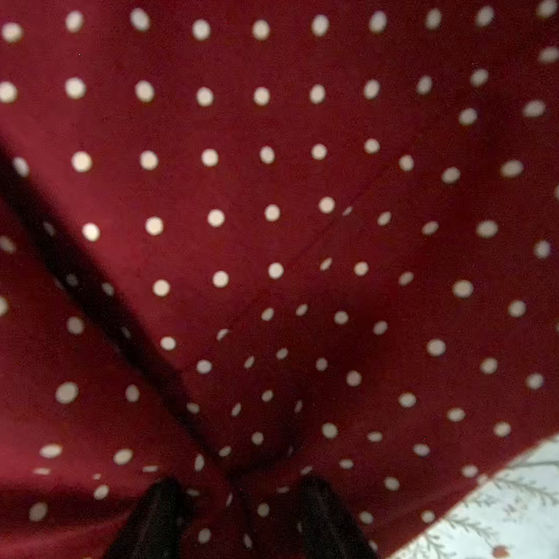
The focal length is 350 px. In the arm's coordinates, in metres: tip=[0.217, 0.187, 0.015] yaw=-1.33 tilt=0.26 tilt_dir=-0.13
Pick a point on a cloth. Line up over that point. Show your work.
Cloth: at (393, 227)
Where the gripper would land: (247, 500)
Gap right in the image ≈ 0.039 m
Gap up in the image ≈ 0.069 m
Image right, in the arm's axes = (cos(yaw), sin(yaw)) = (cos(-1.33), sin(-1.33)) = (0.238, -0.971)
Image up, in the arm's axes = (-sin(yaw), cos(yaw)) = (0.971, 0.238)
Move = gap right × image right + gap up × image up = 0.039 × (0.238, -0.971) + 0.069 × (0.971, 0.238) = (0.076, -0.021) m
Target = tip + move = (0.217, 0.187) + (0.076, -0.021) = (0.293, 0.166) m
Distance to move = √(0.076² + (-0.021)²) = 0.079 m
Lined up to begin with (within 0.02 m)? 0.079 ≥ 0.02, so no
